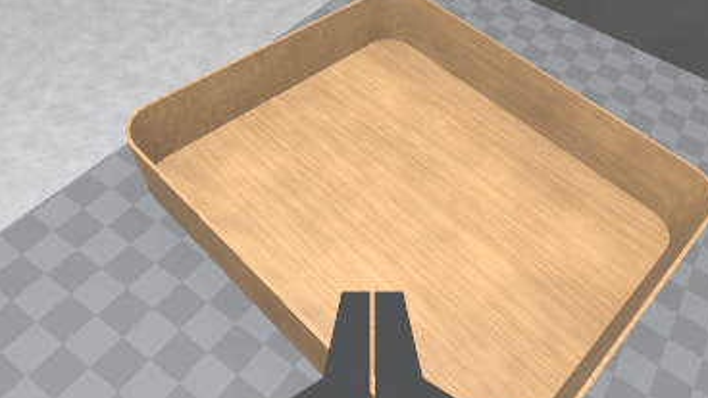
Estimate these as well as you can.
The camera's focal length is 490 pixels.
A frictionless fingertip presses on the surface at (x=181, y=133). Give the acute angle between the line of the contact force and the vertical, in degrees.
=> approx. 89 deg
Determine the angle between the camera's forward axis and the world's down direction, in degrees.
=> approx. 38 deg
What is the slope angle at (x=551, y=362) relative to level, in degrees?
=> approx. 0 deg
